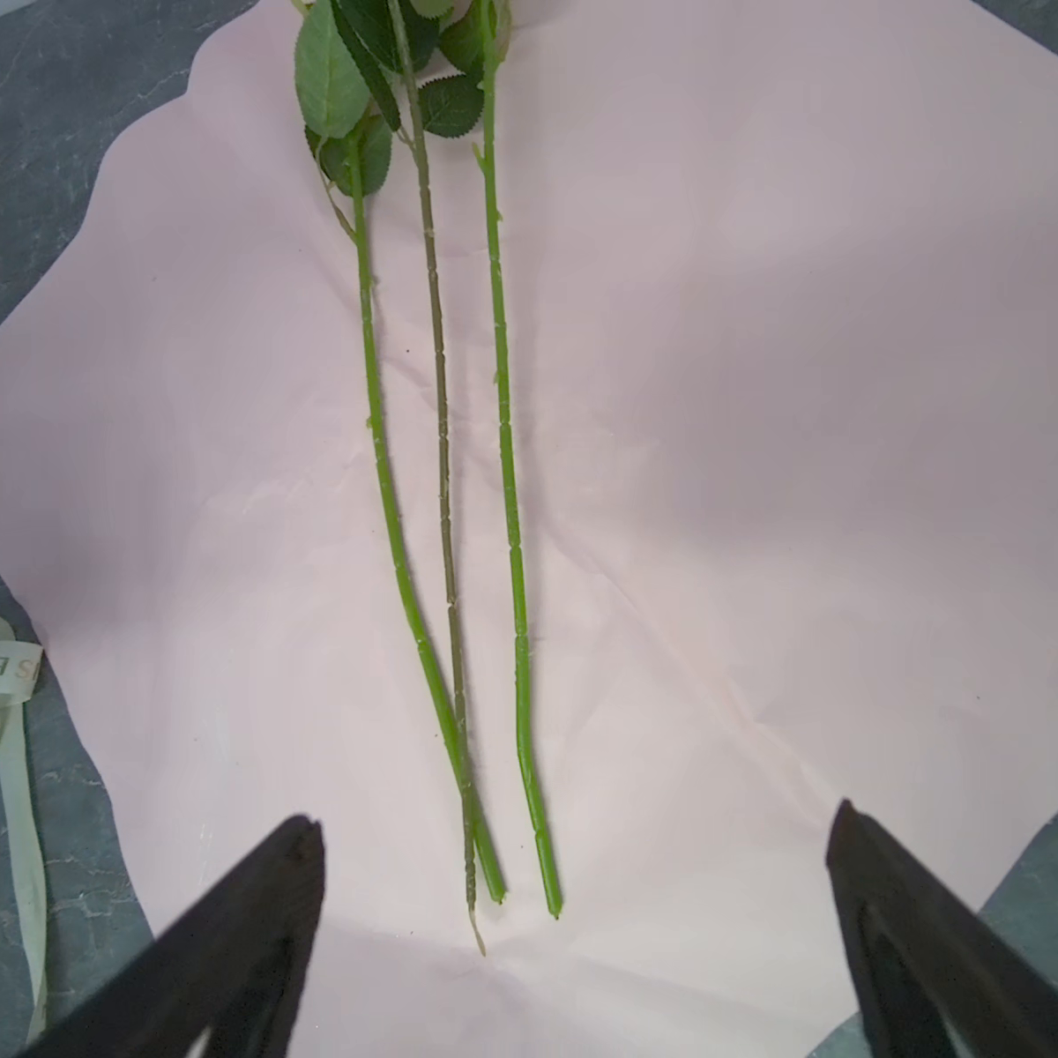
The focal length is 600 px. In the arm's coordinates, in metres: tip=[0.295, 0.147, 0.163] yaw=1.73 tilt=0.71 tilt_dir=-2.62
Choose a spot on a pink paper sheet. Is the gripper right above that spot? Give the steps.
Pink paper sheet: at (964, 391)
Going straight down, the gripper lands at: (681, 719)
Offset right in the image ≈ 0.110 m
Offset up in the image ≈ 0.113 m
Image right, in the arm's axes = (cos(yaw), sin(yaw)) = (cos(1.73), sin(1.73)) = (-0.159, 0.987)
Image up, in the arm's axes = (-sin(yaw), cos(yaw)) = (-0.987, -0.159)
Move = offset right · image right + offset up · image up = 0.110 · (-0.159, 0.987) + 0.113 · (-0.987, -0.159) = (-0.129, 0.091) m
Target = tip + move = (0.295, 0.147) + (-0.129, 0.091) = (0.166, 0.238) m
Distance to move = √((-0.129)² + 0.091²) = 0.158 m
Lined up (within 0.02 m)? 0.158 ≥ 0.02, so no
